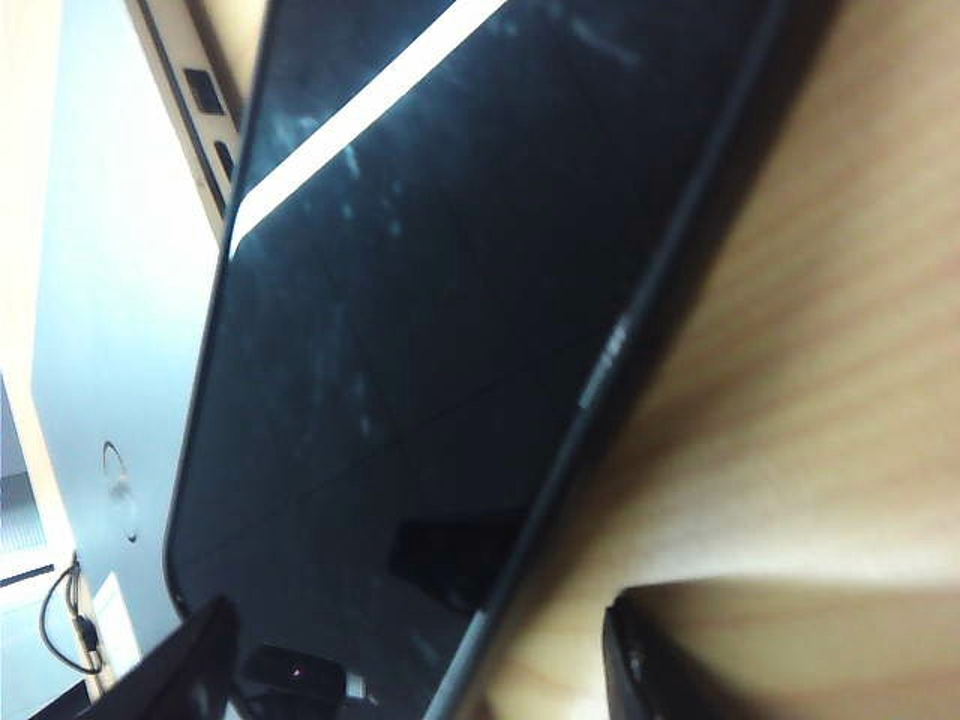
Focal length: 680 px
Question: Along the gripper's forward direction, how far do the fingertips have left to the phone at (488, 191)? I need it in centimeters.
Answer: 1.9 cm

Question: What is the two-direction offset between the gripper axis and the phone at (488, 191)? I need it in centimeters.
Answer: right by 0.8 cm / up by 5.6 cm

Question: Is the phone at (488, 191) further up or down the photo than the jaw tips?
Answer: up

